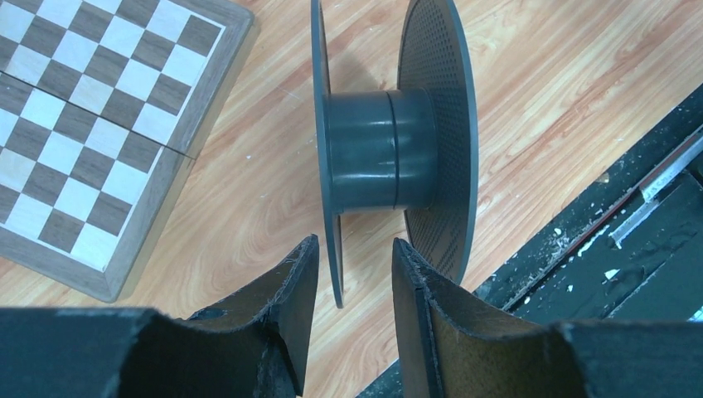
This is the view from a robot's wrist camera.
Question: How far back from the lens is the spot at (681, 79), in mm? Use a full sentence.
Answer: The spot at (681, 79) sits 358 mm from the camera.

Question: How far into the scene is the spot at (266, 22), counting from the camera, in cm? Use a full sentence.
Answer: Measured from the camera, the spot at (266, 22) is 34.7 cm away.

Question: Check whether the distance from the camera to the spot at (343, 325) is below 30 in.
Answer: yes

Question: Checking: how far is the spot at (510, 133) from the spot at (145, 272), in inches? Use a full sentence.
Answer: The estimated distance from the spot at (145, 272) to the spot at (510, 133) is 14.6 in.

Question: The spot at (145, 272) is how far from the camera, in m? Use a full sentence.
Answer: The estimated depth of the spot at (145, 272) from the camera is 0.330 m.

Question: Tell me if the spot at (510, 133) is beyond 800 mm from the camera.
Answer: no

